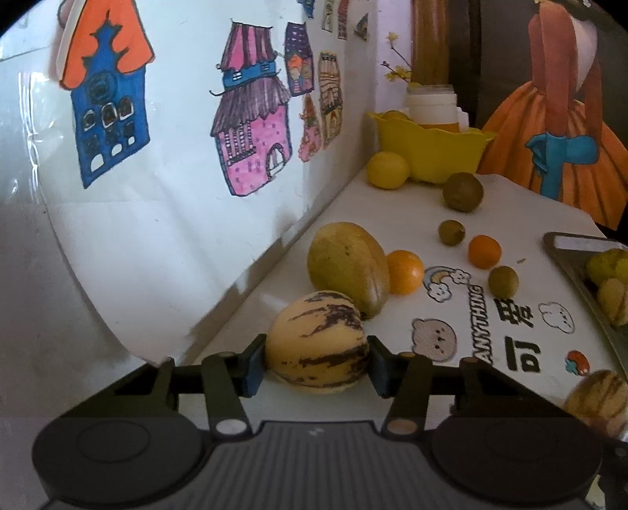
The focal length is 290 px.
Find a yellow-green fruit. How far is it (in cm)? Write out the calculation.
Location: (347, 263)
Edges: (312, 240), (389, 290)
Size in the image = √((389 − 312)² + (290 − 240)²) = 92 px
True size ≈ 6.0 cm
Distance from the camera = focal length × true size ÷ size in the image = 290 × 6.0 ÷ 92 = 18.9 cm
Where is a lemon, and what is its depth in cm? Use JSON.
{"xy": [387, 169], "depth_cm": 37.7}
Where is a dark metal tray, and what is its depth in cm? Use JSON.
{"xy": [565, 254], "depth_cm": 26.7}
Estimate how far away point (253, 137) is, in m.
0.165
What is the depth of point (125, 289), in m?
0.099
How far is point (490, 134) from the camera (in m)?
0.376
